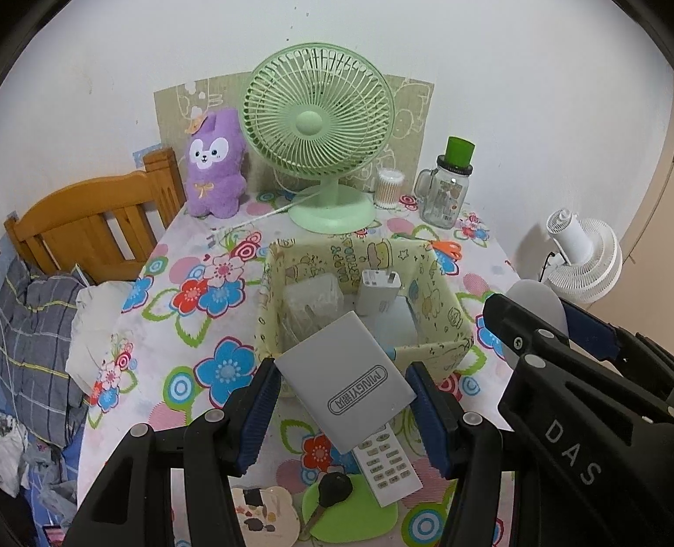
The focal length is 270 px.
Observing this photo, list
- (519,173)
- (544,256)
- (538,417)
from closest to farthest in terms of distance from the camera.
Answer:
1. (538,417)
2. (519,173)
3. (544,256)

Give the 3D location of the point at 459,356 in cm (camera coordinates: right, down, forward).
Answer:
(11.7, 7.8, 23.0)

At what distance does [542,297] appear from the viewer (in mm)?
114

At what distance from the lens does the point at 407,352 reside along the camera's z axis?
0.689ft

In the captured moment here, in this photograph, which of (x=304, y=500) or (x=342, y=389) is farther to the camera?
(x=304, y=500)

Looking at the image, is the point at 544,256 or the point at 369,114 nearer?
the point at 369,114

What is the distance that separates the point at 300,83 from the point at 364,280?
10.21 inches

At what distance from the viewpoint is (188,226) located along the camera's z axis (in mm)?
493

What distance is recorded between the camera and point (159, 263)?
0.412 meters

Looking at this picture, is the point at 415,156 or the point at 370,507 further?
the point at 415,156

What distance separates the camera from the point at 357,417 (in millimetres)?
88

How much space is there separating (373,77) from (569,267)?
728mm

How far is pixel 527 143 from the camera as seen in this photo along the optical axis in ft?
1.682

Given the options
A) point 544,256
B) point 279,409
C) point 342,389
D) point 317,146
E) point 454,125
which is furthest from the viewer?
point 544,256

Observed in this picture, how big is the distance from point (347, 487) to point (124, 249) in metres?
0.863

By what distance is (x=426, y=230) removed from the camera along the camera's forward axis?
515 millimetres

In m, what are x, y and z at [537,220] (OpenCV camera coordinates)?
(0.649, -0.187, 0.686)

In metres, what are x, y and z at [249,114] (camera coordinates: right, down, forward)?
(-0.123, -0.227, 0.317)

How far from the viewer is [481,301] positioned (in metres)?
0.387

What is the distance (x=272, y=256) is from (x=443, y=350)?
0.200m

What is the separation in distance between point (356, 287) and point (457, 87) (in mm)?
496

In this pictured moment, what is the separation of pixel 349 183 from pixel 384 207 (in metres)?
0.111

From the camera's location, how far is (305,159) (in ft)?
1.163
